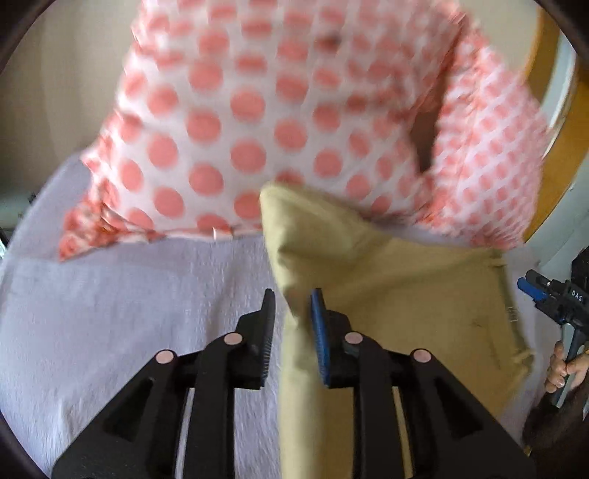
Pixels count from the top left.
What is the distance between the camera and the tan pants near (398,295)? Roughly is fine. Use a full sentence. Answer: Seen from the camera, the tan pants near (398,295) lies at a depth of 18 centimeters.
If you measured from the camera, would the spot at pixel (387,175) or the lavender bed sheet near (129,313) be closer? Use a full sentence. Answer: Of the spot at pixel (387,175) and the lavender bed sheet near (129,313), the camera is closer to the lavender bed sheet near (129,313).
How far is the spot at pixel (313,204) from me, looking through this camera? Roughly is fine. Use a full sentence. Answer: Seen from the camera, the spot at pixel (313,204) lies at a depth of 18 centimeters.
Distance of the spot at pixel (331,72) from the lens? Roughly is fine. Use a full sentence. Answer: Looking through the camera, the spot at pixel (331,72) is about 17 centimeters away.
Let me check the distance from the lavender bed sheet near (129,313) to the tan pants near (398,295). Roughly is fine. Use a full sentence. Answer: A string stretched from the lavender bed sheet near (129,313) to the tan pants near (398,295) would measure 23 centimeters.
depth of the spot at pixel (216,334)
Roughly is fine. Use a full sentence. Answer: From the viewpoint of this photo, the spot at pixel (216,334) is 15 centimeters away.
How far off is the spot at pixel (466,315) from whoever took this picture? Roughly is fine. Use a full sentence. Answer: The range from the camera to the spot at pixel (466,315) is 19 centimeters.
